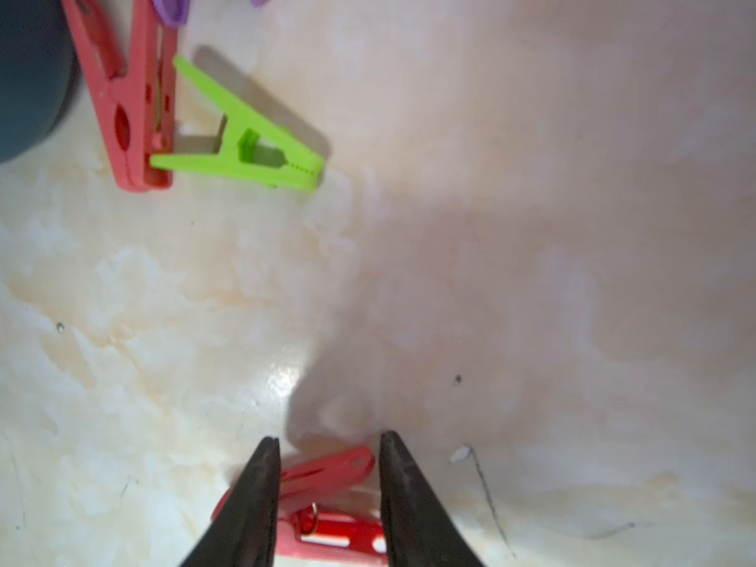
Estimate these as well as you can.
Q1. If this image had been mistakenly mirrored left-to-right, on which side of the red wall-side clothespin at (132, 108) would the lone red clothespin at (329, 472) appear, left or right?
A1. Left

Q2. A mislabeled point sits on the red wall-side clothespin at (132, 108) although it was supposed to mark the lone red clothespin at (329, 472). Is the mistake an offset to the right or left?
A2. Left

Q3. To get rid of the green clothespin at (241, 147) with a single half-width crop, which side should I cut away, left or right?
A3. Left

